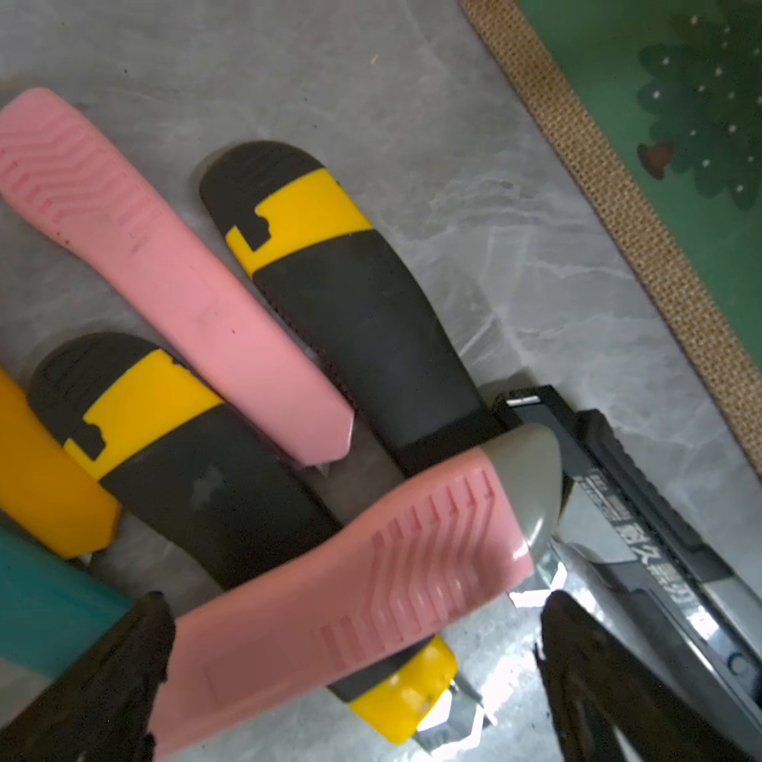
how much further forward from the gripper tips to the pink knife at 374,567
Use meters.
0.015 m
